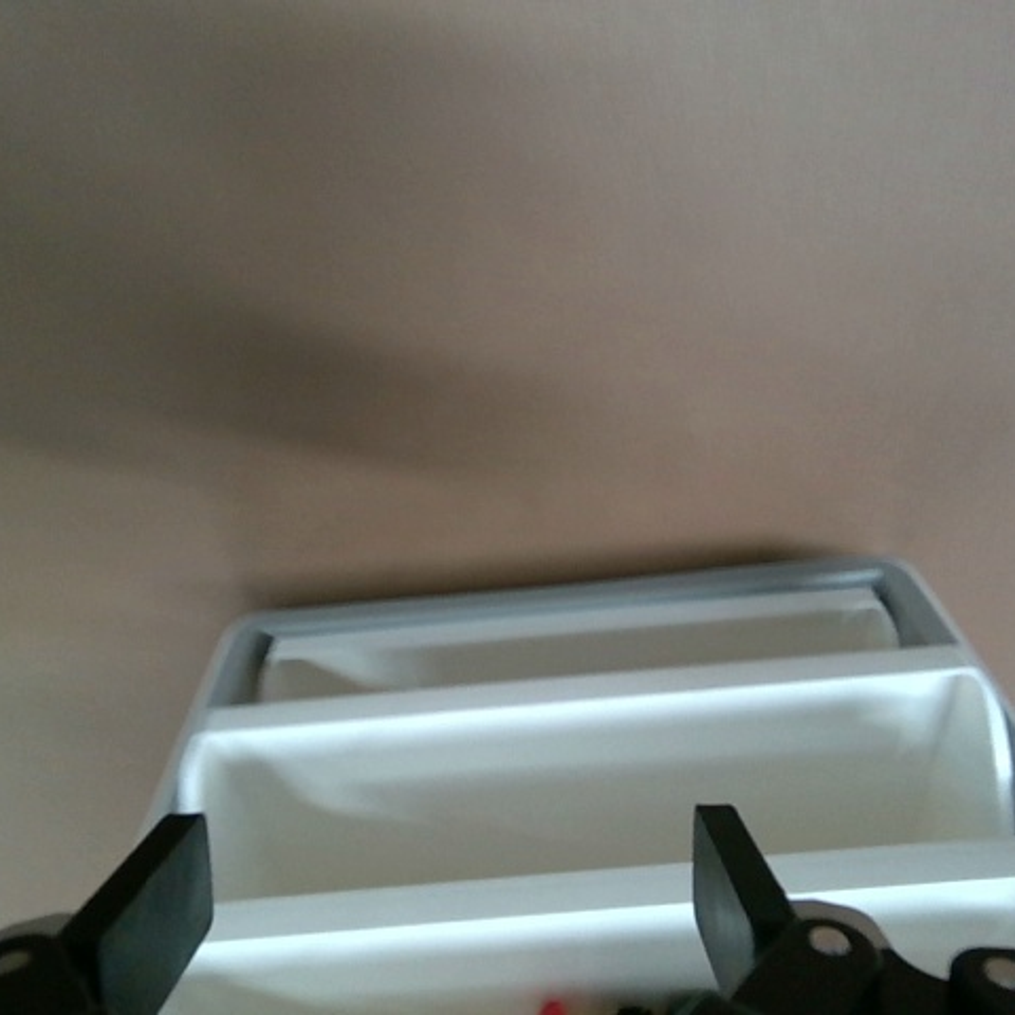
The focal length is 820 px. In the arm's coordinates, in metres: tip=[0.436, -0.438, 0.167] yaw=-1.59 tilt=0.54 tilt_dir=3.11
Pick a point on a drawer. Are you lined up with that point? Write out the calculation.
Drawer: at (629, 929)
Going straight down, the gripper lands at: (479, 411)
Offset right in the image: about 0.041 m
Offset up in the image: about -0.065 m
Image right, in the arm's axes = (cos(yaw), sin(yaw)) = (cos(-1.59), sin(-1.59)) = (-0.019, -1.000)
Image up, in the arm's axes = (-sin(yaw), cos(yaw)) = (1.000, -0.019)
Move = offset right * image right + offset up * image up = 0.041 * (-0.019, -1.000) + (-0.065) * (1.000, -0.019) = (-0.066, -0.040) m
Goal = tip + move = (0.436, -0.438) + (-0.066, -0.040) = (0.370, -0.478) m
Length of the move = sqrt((-0.066)^2 + (-0.040)^2) = 0.077 m
Lined up (within 0.02 m)? 0.077 >= 0.02, so no
